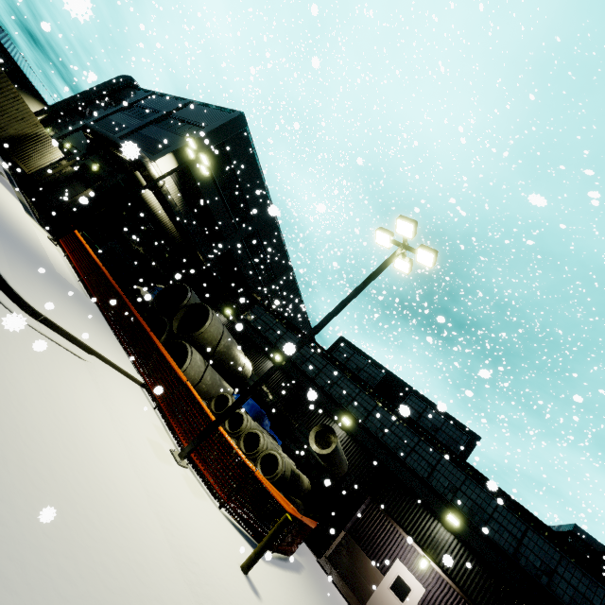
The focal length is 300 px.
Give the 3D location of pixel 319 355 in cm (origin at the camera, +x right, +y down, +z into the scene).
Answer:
(114, 348, 1969)

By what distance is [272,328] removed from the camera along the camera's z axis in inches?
859

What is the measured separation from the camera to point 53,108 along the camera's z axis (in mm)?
31672

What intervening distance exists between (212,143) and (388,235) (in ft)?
55.1

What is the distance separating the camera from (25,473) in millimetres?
3623

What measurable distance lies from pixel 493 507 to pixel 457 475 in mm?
1708

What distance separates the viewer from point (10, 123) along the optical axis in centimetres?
1553

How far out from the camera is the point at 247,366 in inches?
682

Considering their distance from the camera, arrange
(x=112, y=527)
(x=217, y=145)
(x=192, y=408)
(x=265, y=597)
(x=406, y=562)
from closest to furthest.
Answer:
(x=112, y=527) → (x=265, y=597) → (x=192, y=408) → (x=406, y=562) → (x=217, y=145)

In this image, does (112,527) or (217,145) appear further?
(217,145)

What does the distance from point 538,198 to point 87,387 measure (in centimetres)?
874

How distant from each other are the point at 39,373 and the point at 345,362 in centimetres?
1885

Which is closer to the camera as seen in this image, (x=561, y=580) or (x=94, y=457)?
(x=94, y=457)

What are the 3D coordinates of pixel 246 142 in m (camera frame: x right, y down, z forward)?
(-4.40, -12.53, 23.66)

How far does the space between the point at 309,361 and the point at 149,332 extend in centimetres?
1059

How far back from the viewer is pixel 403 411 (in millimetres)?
3234

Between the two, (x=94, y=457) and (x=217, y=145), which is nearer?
(x=94, y=457)

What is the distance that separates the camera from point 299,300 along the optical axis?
39.0 metres

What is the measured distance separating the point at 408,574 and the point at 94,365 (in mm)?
16207

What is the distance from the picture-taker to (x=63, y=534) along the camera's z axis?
3.44m

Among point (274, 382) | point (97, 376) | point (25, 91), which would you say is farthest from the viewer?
point (25, 91)

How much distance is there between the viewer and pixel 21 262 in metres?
8.64

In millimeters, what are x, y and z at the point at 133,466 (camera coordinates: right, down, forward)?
(-3310, 3217, 5934)
